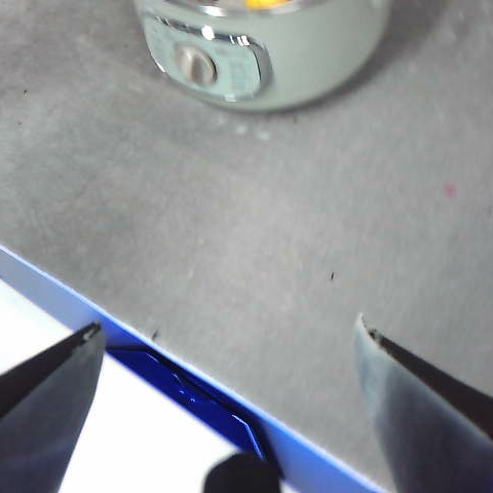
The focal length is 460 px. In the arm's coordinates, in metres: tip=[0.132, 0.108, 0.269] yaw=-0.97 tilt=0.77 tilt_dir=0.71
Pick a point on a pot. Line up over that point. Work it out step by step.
Pot: at (310, 52)
Where the gripper would land: (265, 401)
Offset right in the image ≈ 0.043 m
Offset up in the image ≈ 0.263 m
Image right, in the arm's axes = (cos(yaw), sin(yaw)) = (cos(-0.97), sin(-0.97)) = (0.565, -0.825)
Image up, in the arm's axes = (-sin(yaw), cos(yaw)) = (0.825, 0.565)
Move = offset right × image right + offset up × image up = 0.043 × (0.565, -0.825) + 0.263 × (0.825, 0.565) = (0.241, 0.113) m
Goal = tip + move = (0.132, 0.108) + (0.241, 0.113) = (0.373, 0.221) m
Distance to move = √(0.241² + 0.113²) = 0.266 m
Lined up to begin with (within 0.02 m)? 0.266 ≥ 0.02, so no
